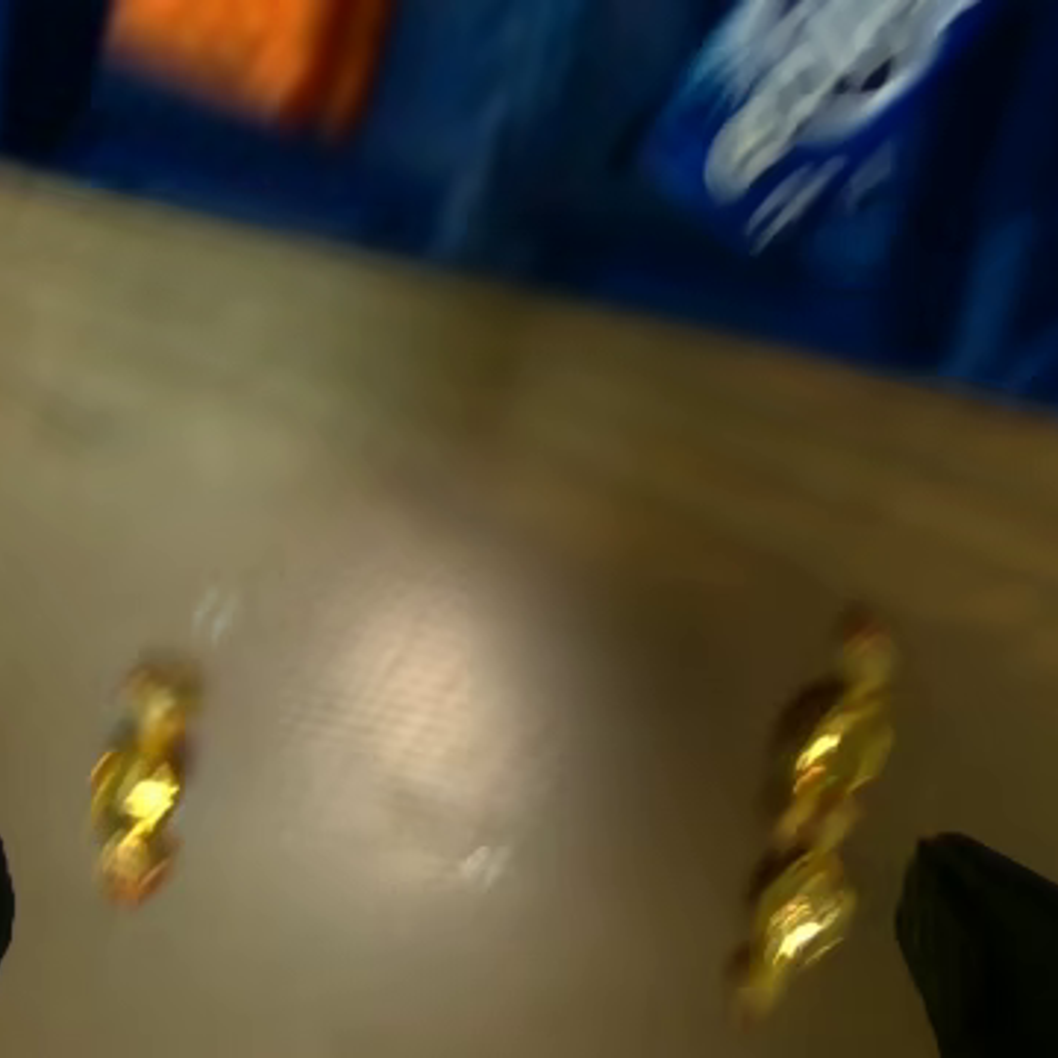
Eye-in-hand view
Q1. Set the gripper width for the gold-wrapped candy at pixel column 136, row 780: how wide is it? Answer in a sentence.
A1. Measured across, the gold-wrapped candy at pixel column 136, row 780 comes to 0.9 inches.

Q2. Of the two, the gold-wrapped candy at pixel column 136, row 780 and the blue mint pack at pixel column 803, row 92, which is closest to the camera? Answer in a sentence.
A2. Of the blue mint pack at pixel column 803, row 92 and the gold-wrapped candy at pixel column 136, row 780, the one nearer the lens is the blue mint pack.

Q3. From the gold-wrapped candy at pixel column 136, row 780, how far is the blue mint pack at pixel column 803, row 92? Answer in a sentence.
A3. The blue mint pack at pixel column 803, row 92 lies at a distance from the gold-wrapped candy at pixel column 136, row 780 of about 8.3 inches.

